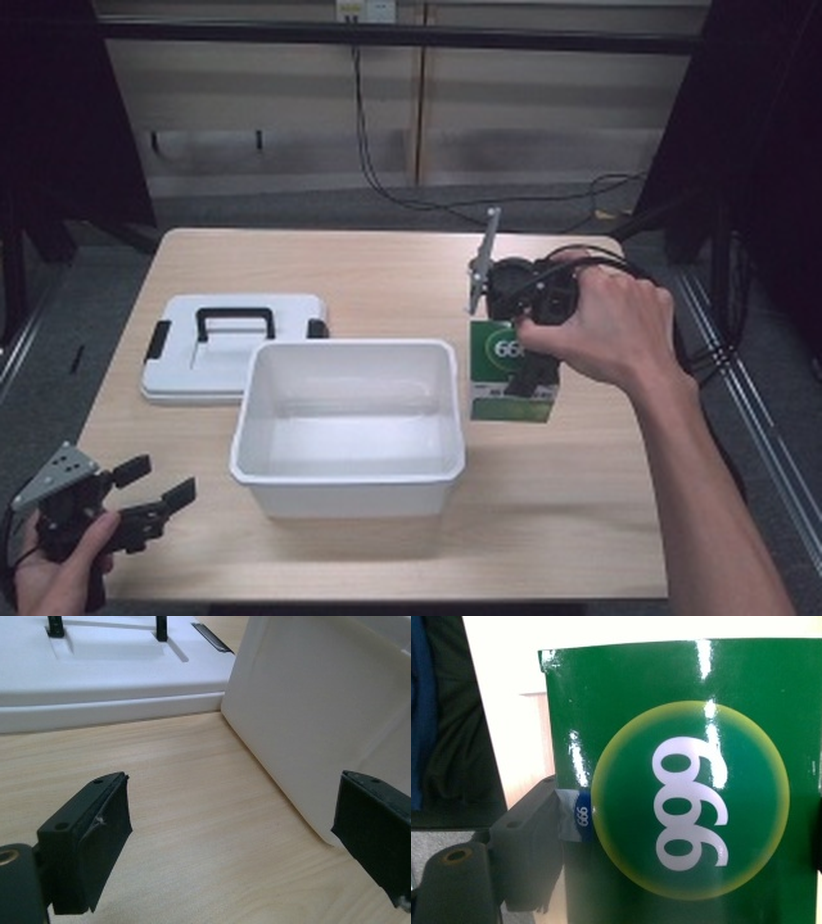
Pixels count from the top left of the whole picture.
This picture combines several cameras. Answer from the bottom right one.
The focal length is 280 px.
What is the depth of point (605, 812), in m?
0.08
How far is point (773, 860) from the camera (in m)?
0.08
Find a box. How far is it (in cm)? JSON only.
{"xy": [687, 712], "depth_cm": 7.3}
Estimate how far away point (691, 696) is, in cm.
7.3
